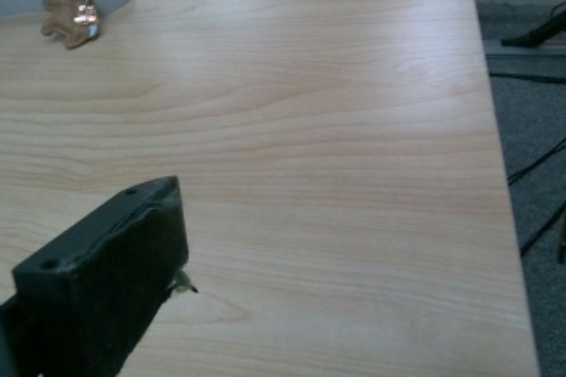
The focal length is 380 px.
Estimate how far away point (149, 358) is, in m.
0.137
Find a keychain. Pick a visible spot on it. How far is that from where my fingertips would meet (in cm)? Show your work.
Where the fingertips would meet: pixel (369, 196), depth ≈ 11.2 cm
Keychain: pixel (72, 21), depth ≈ 28.0 cm
Ahead = object depth − fingertip depth = 28.0 − 11.2 = 16.8 cm
Right of the fingertips ≈ -20.8 cm
Down from the fingertips ≈ -11.8 cm
Total distance = √(ahead² + right² + down²) = √(16.8² + (-20.8)² + (-11.8)²) = 29.2 cm
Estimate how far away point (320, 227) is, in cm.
16.6
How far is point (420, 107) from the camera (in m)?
0.209
